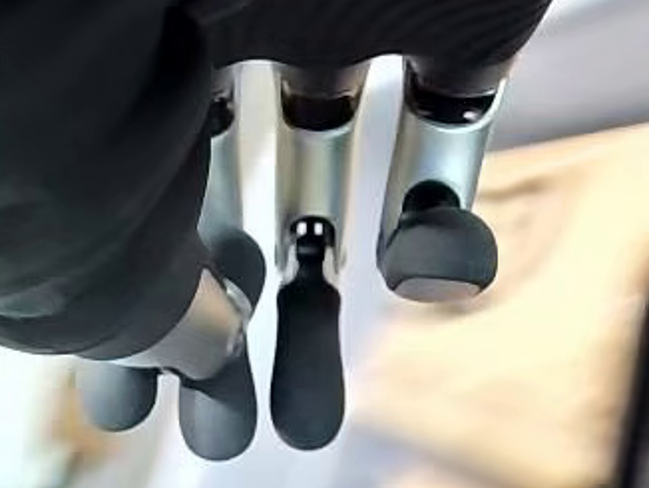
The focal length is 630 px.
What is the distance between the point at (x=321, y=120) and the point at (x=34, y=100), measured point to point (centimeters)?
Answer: roughly 8.3 centimeters
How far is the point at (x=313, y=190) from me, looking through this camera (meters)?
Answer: roughly 0.138 meters
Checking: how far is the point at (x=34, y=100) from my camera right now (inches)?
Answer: roughly 2.0 inches
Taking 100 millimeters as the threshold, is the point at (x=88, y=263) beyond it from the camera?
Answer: nope
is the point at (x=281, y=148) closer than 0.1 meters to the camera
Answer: nope
